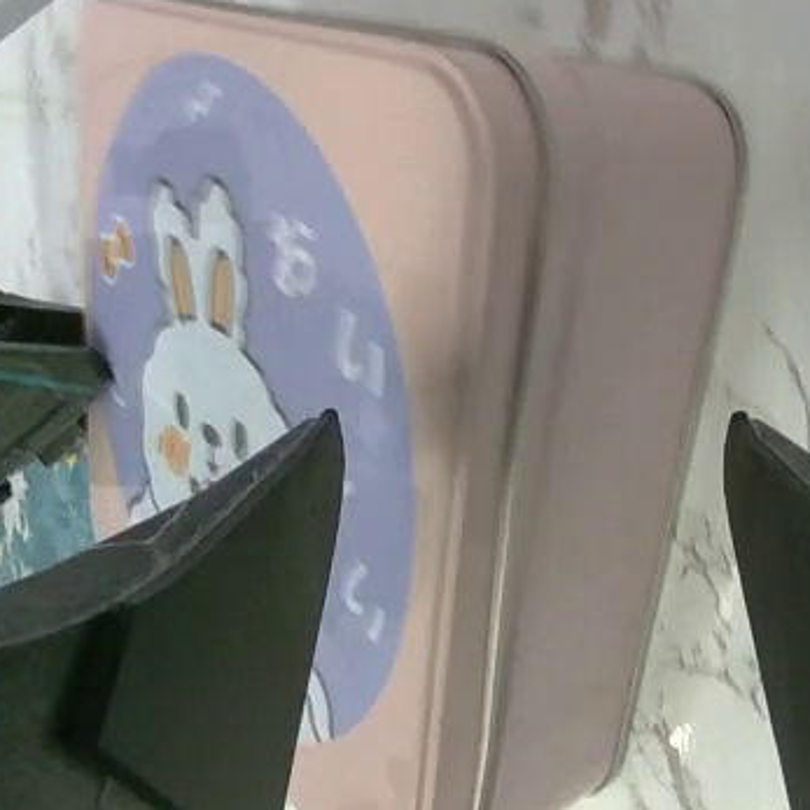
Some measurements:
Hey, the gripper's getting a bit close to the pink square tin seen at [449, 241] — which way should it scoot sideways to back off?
right

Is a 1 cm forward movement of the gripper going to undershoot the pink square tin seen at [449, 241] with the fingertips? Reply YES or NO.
YES

